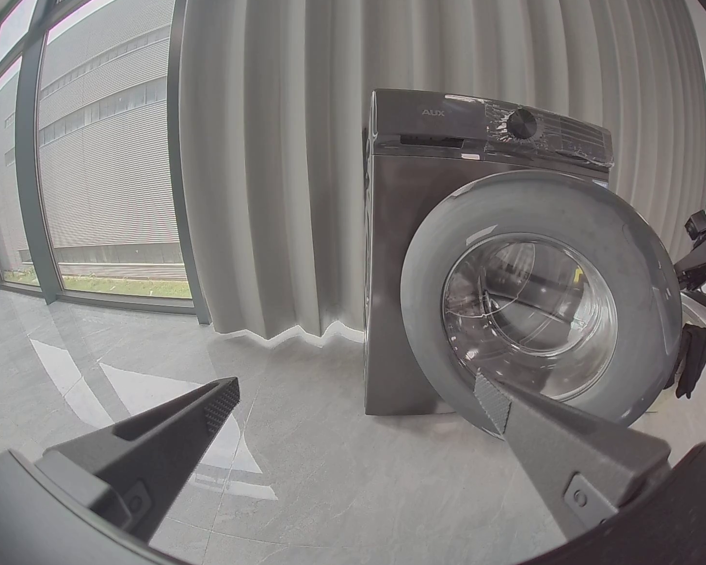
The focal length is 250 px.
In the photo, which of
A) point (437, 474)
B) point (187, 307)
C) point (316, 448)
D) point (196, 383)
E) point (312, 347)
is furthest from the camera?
point (187, 307)

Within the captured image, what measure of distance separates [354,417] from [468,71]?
4.067ft

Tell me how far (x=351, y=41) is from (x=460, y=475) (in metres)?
1.319

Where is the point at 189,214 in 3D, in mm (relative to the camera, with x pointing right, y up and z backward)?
(-615, 243, -819)

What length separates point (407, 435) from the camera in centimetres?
67.0

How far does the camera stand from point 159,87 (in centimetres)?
78.4

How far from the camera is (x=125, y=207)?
42.42 inches

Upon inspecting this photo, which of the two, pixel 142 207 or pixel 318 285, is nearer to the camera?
pixel 318 285

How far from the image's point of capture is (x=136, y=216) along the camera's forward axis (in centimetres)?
110.0

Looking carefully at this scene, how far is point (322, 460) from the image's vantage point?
604 mm

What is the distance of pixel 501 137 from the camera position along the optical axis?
387 millimetres

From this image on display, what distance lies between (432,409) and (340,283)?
565 millimetres

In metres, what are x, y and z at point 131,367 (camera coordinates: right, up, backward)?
(-0.910, -0.378, -0.821)

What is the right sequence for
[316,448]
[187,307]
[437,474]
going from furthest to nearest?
[187,307] > [316,448] > [437,474]

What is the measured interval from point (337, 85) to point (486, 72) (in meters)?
0.560

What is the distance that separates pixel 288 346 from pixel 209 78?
1.086 meters

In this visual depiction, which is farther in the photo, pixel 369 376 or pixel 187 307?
pixel 187 307

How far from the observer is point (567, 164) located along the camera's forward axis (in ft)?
1.315

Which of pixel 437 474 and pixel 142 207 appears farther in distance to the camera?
pixel 142 207

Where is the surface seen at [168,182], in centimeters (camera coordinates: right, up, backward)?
(-90.5, 46.7, -100.1)

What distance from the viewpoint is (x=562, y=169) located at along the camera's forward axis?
40.9cm

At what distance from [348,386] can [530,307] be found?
0.619 meters

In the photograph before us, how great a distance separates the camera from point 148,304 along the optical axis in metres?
1.208
